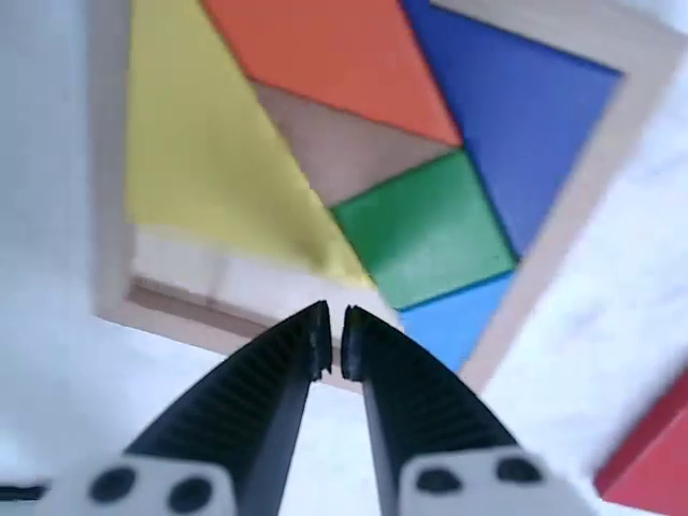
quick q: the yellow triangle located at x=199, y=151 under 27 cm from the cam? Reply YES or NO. YES
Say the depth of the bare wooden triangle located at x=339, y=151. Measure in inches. I'd say 5.0 in.
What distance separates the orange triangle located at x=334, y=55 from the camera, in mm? The orange triangle located at x=334, y=55 sits about 114 mm away.
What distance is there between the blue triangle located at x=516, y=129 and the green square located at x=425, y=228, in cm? Best guess: 3.4 cm.
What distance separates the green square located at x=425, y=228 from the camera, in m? The camera is 0.134 m from the green square located at x=425, y=228.
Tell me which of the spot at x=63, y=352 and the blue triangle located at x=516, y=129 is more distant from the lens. I think the spot at x=63, y=352.
